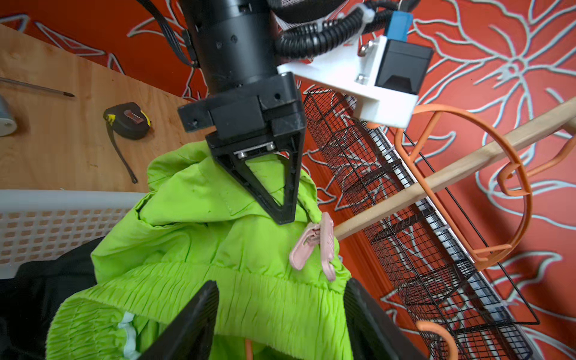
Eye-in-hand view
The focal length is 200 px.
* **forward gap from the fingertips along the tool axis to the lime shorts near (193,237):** 94 millimetres
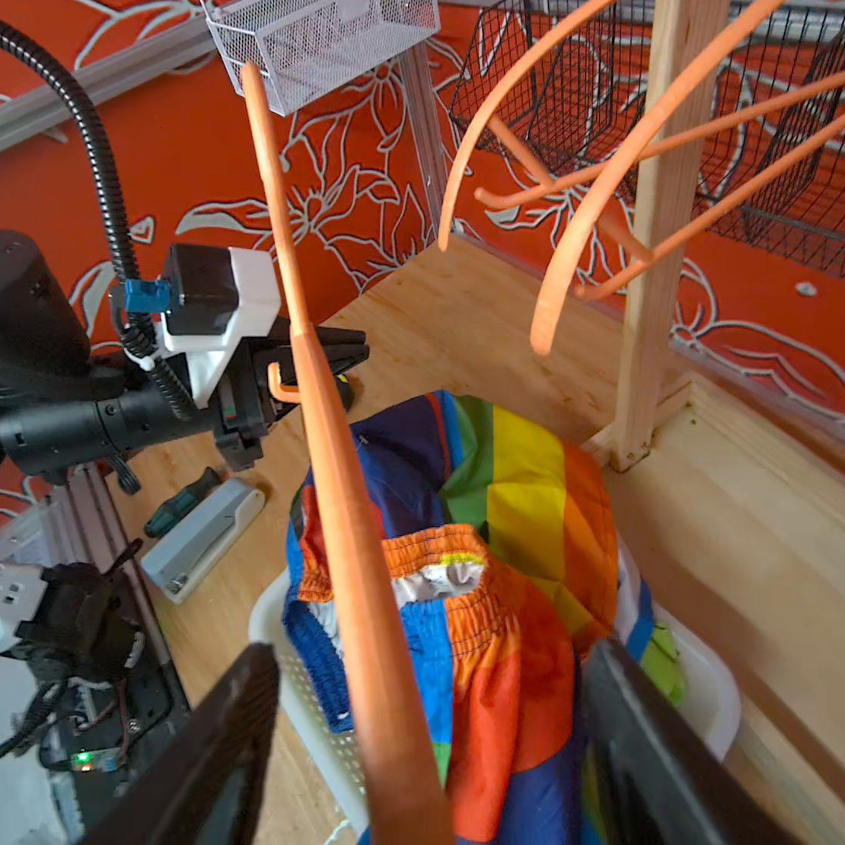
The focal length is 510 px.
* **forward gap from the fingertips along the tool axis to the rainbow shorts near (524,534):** 271 millimetres
